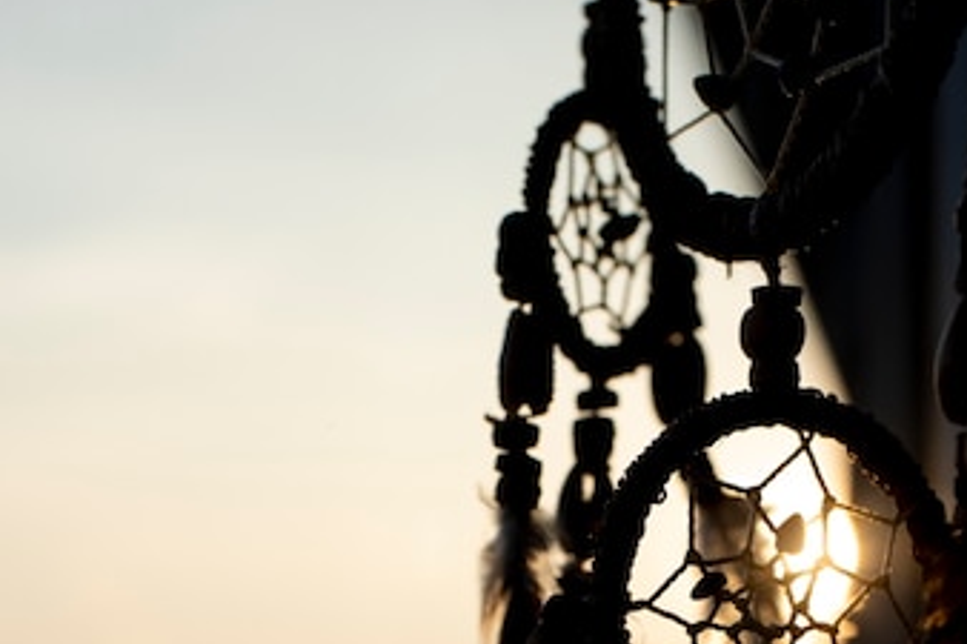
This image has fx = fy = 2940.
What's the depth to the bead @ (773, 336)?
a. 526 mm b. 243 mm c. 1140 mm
a.

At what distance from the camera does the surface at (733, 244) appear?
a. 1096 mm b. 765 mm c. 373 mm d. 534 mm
d.

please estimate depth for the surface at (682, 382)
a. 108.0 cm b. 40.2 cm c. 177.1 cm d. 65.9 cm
d.

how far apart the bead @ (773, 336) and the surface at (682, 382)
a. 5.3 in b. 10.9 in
a.

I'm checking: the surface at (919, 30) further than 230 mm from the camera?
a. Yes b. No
a.

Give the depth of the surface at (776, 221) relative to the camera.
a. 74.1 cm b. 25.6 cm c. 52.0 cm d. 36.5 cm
c.

